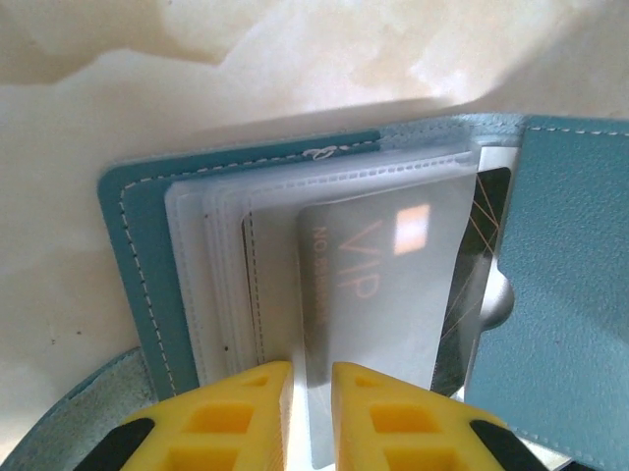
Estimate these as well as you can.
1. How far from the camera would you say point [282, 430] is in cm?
About 7.6 centimeters.
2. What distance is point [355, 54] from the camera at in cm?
7.9 centimeters.
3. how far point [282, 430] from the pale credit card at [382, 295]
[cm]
Close to 3.6 centimeters.
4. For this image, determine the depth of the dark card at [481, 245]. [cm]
The camera is 9.6 centimeters from the dark card at [481, 245].
